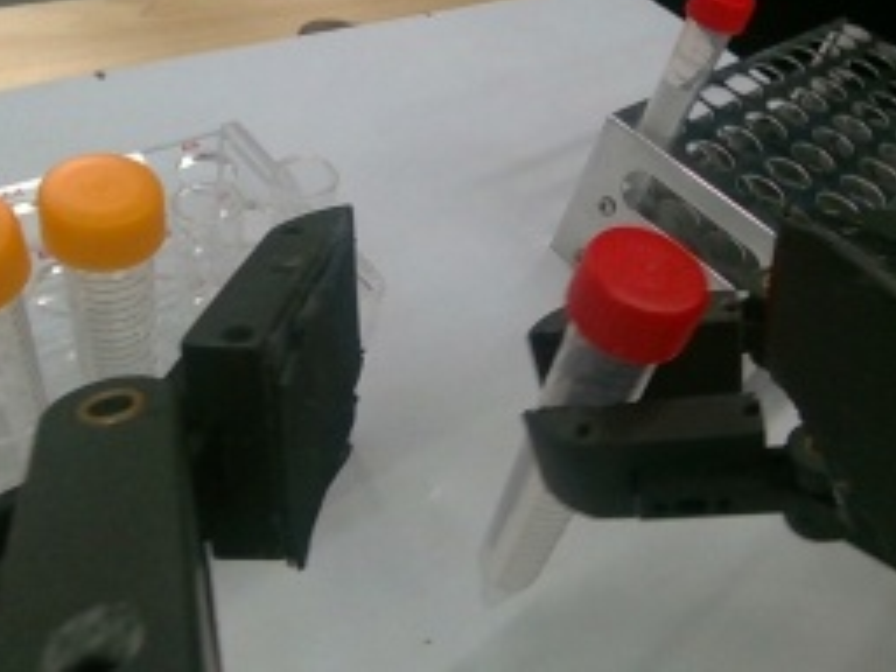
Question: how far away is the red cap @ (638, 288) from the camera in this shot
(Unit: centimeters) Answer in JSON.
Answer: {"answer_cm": 11.6}

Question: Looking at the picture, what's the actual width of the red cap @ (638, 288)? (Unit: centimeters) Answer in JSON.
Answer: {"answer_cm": 2.0}

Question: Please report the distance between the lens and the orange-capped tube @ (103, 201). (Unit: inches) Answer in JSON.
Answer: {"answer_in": 5.3}

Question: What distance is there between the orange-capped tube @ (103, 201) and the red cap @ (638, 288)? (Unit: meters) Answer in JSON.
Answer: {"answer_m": 0.094}

